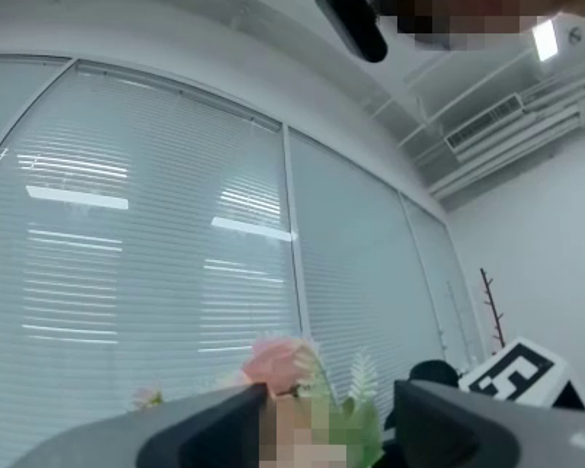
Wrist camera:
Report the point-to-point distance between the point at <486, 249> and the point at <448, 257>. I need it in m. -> 0.65
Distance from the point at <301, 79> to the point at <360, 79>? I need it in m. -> 0.67
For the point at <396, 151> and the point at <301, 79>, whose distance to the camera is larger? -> point at <396, 151>
